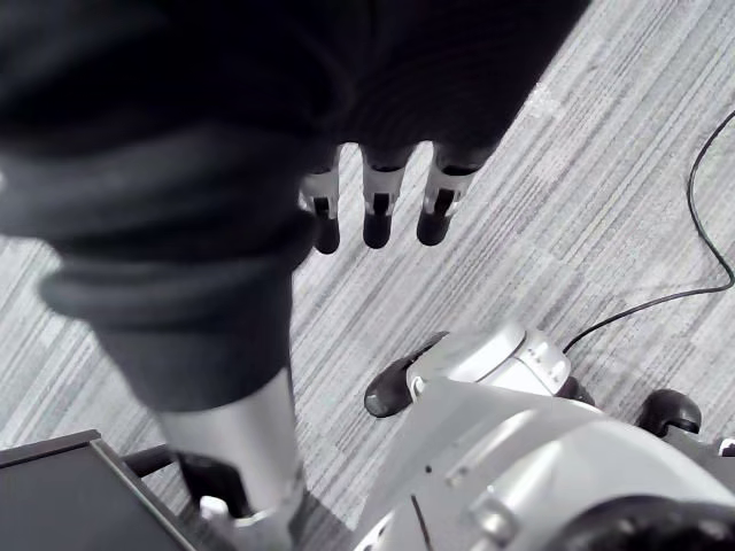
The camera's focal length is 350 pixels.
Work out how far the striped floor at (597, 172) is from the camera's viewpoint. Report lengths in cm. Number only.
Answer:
53.0
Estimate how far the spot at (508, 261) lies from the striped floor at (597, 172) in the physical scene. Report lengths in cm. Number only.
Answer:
18.7
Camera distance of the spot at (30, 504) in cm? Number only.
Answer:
31.3
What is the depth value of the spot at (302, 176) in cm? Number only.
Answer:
6.1
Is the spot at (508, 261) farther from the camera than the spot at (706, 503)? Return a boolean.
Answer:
true
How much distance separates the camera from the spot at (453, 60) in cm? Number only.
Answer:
6.5
